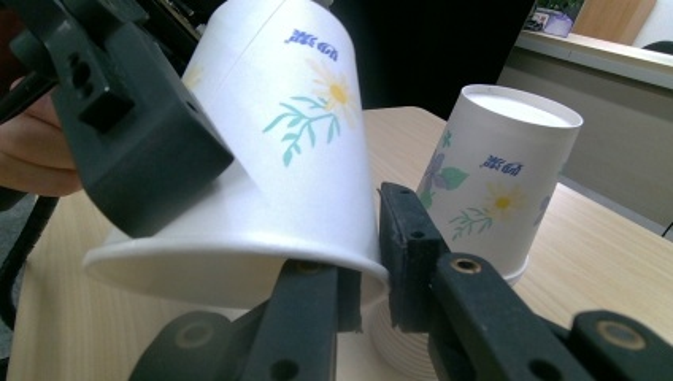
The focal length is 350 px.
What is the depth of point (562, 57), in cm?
144.9
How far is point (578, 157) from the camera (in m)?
1.50
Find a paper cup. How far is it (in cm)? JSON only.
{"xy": [486, 186], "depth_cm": 15.1}
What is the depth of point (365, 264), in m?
0.07
